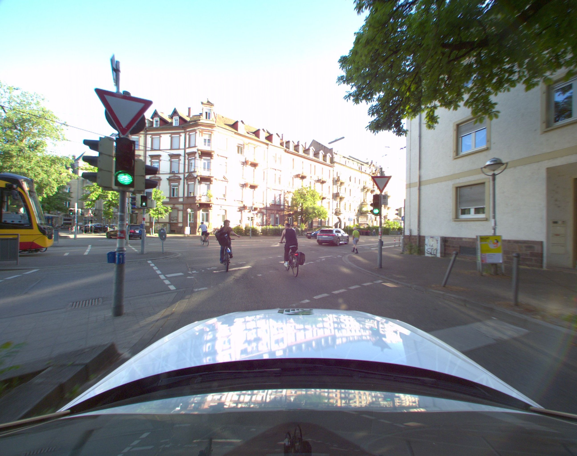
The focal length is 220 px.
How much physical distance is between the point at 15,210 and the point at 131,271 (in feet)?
27.3

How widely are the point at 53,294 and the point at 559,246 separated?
14806 millimetres

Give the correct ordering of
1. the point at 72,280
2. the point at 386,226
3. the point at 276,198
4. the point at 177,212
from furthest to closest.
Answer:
the point at 386,226, the point at 276,198, the point at 177,212, the point at 72,280

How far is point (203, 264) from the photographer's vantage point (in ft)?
28.2

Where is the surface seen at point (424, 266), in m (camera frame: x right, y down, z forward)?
(5.33, 1.59, 8.70)

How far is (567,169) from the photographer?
23.7 feet

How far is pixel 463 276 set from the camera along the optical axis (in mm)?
6840

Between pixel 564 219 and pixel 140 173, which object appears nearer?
pixel 140 173

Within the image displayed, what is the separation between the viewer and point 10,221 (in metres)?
8.48

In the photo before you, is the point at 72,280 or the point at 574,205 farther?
the point at 574,205

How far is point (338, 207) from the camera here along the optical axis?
51767 millimetres

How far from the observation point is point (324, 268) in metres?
8.51

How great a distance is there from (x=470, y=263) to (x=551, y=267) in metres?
2.14

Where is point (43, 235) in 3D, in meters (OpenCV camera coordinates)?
(-10.55, 0.36, 9.15)

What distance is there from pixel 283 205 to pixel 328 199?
1388 cm

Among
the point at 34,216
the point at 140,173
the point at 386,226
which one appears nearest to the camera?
the point at 140,173

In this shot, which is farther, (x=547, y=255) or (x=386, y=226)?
(x=386, y=226)

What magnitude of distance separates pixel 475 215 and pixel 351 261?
592cm

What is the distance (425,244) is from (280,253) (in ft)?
26.0

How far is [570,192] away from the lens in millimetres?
7366

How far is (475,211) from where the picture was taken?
9.86 m

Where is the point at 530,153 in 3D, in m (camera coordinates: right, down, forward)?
(8.76, -2.65, 7.95)

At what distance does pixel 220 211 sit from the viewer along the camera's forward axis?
32.4 m
